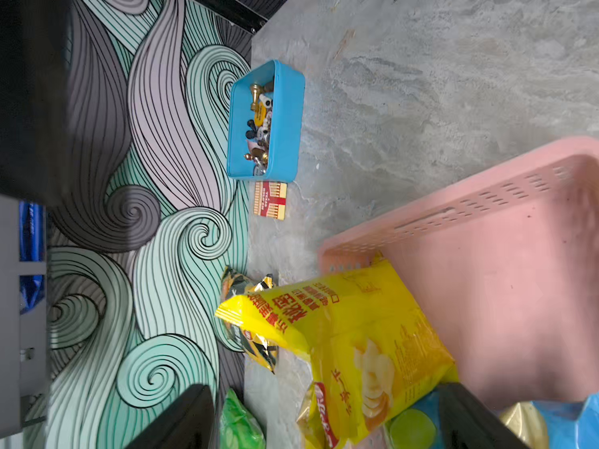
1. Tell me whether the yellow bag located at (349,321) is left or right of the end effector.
Right
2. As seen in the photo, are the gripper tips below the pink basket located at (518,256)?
Yes
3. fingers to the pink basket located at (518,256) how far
9.4 inches
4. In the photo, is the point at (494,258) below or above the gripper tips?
Above
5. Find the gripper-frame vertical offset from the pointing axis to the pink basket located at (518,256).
Down 1.3 inches
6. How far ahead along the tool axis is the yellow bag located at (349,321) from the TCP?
4.4 inches
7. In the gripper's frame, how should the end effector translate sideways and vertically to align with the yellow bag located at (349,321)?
Right 0.8 inches, then down 2.6 inches
